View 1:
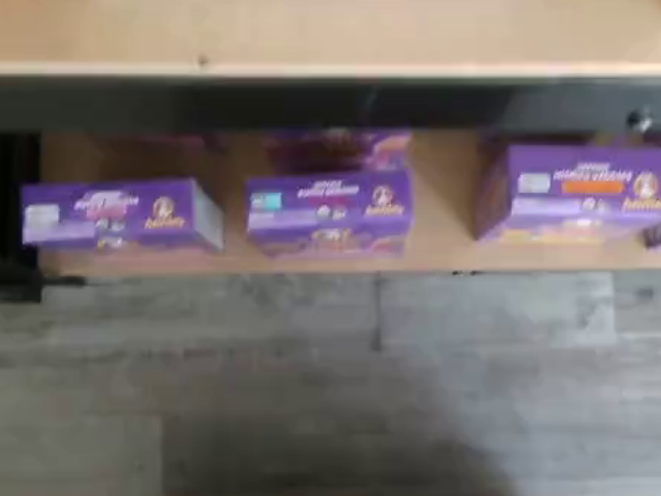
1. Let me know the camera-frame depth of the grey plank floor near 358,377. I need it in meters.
1.006
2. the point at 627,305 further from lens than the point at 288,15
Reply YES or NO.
YES
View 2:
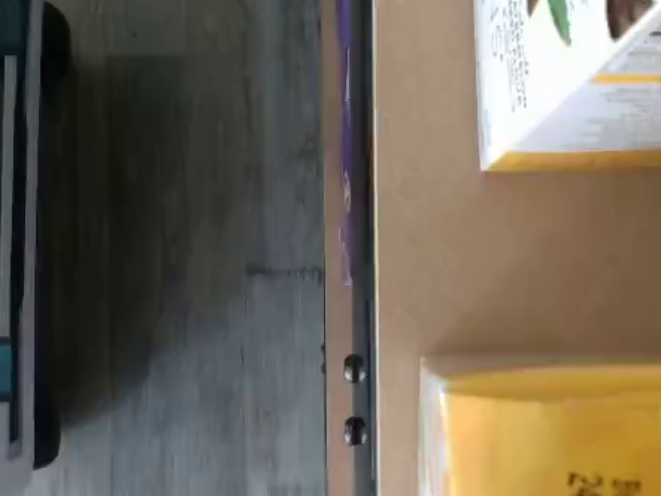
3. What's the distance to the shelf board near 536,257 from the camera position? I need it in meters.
0.250
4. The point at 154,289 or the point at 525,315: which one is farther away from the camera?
point at 154,289
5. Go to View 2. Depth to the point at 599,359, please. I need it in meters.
0.240
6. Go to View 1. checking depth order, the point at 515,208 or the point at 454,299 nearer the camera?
point at 515,208
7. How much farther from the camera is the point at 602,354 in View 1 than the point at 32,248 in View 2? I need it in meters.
0.287
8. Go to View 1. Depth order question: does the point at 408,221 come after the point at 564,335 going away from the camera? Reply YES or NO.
NO
